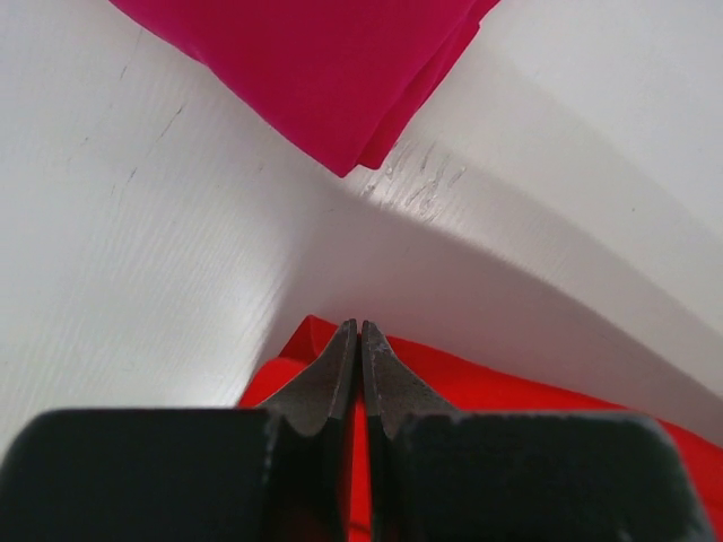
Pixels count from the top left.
What is the Euclidean distance between the folded pink shirt at <328, 68> and point <621, 283>? Use millimetres. Just the number. Answer: 228
Please tell me the depth of the red shirt at <475, 390> as seen from the camera. Use millimetres. Just the number. Answer: 305
Compared with the folded pink shirt at <328, 68>, is point <696, 82> closer to the camera? Write 1 for yes and 0 for no. Answer: 0
Which is further into the scene, point <523, 142> or point <621, 283>? Answer: point <621, 283>
Camera distance of point <245, 44>? Use millimetres. Just the number. Answer: 173
